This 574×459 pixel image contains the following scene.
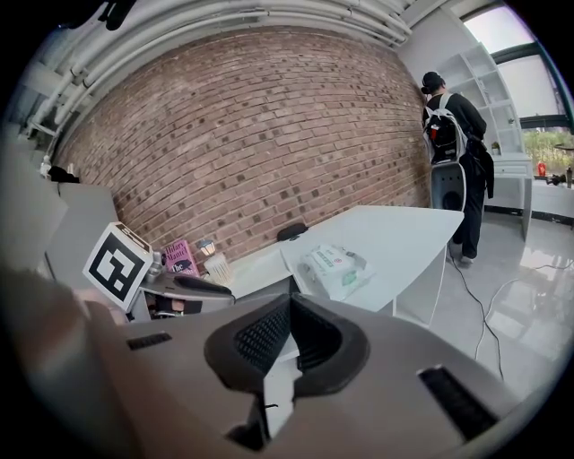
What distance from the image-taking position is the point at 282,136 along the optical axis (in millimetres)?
686

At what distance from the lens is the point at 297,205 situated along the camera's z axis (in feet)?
2.514

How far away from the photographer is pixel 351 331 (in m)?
0.053

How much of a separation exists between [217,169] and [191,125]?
329mm

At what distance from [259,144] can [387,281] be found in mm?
803

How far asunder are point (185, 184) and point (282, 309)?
2.689 feet

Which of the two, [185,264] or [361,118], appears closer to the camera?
[185,264]

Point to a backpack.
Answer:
[453,134]

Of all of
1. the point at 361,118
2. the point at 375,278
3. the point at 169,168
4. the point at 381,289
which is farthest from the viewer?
the point at 361,118

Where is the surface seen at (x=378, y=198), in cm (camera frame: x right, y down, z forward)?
(65.5, -21.9, 89.7)

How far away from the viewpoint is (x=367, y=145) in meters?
0.818

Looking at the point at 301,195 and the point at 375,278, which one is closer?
the point at 375,278

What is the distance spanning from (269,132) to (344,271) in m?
0.783

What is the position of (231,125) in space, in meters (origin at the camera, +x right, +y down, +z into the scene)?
(-0.323, -0.571, 0.613)

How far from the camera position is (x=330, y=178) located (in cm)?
78.9

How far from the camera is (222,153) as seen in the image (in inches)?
24.84

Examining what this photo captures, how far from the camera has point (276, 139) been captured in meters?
0.682

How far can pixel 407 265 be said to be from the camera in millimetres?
235
